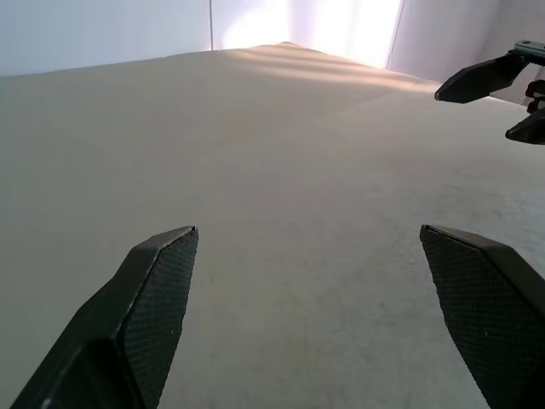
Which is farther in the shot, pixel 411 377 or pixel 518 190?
pixel 518 190

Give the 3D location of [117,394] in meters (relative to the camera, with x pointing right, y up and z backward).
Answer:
(-0.029, -0.035, -0.061)

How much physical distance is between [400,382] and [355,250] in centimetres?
9.2

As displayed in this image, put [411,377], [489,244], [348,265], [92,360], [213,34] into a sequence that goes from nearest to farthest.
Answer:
[92,360]
[489,244]
[411,377]
[348,265]
[213,34]

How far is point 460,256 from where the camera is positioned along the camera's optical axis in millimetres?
83

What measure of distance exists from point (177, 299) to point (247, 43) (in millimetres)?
793

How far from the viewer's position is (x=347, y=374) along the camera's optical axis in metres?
0.161

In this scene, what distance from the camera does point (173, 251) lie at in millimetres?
84

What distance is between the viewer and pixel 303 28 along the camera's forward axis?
0.830 meters

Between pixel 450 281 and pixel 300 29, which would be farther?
pixel 300 29

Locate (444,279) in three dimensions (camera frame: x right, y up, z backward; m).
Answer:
(0.047, -0.020, -0.092)

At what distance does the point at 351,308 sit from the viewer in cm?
19.5

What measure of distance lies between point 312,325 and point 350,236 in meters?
0.086

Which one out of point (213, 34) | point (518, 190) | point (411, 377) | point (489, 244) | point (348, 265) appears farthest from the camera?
point (213, 34)

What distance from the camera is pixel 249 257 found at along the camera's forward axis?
21.5 centimetres

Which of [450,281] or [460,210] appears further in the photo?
[460,210]

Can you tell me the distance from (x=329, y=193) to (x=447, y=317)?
0.200 metres

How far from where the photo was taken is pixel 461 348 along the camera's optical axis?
8.2 centimetres

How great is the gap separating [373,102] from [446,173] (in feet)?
0.714

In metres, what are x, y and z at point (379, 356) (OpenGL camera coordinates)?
(0.055, -0.077, -0.171)

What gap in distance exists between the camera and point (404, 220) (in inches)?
10.52

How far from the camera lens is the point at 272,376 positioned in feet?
0.509

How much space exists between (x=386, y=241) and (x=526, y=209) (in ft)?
0.485
